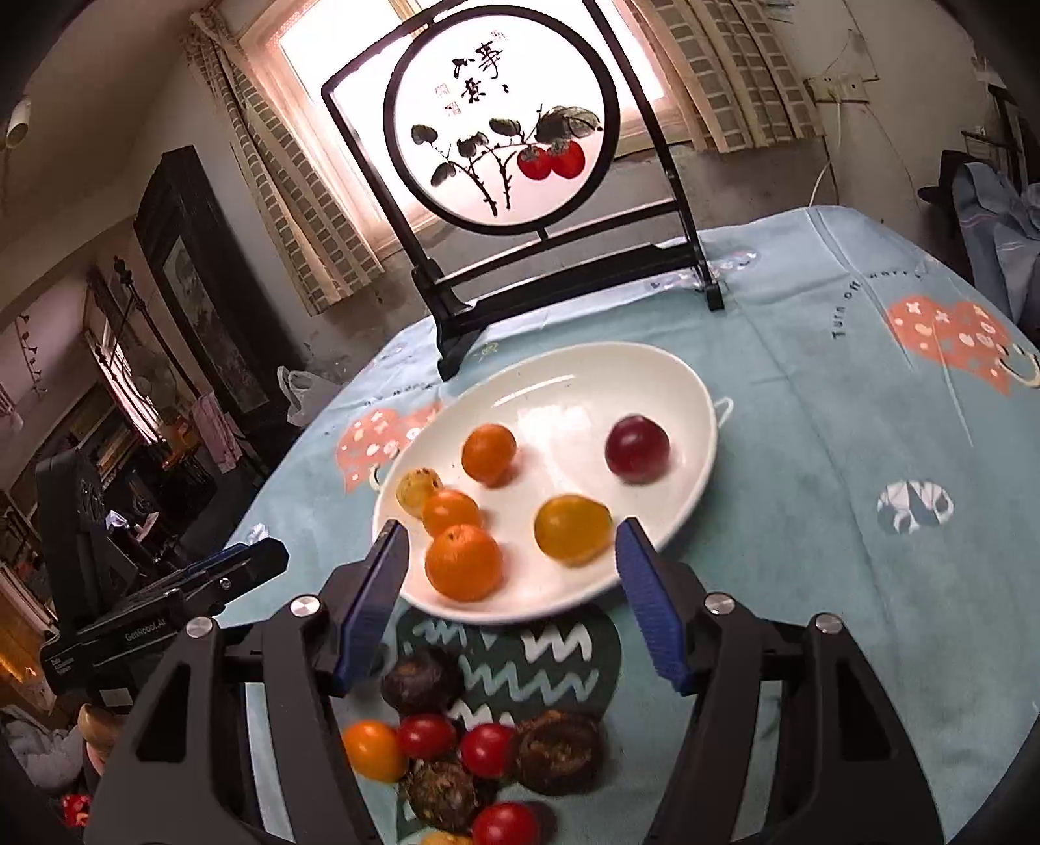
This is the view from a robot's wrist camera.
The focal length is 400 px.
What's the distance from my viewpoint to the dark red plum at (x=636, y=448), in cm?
22.4
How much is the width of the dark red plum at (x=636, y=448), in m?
0.040
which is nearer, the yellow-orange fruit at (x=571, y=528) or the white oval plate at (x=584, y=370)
yellow-orange fruit
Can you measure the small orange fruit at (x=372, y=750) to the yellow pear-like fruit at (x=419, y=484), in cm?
19.1
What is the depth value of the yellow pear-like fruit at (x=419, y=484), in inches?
11.4
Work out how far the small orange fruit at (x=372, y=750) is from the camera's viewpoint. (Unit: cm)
14.4
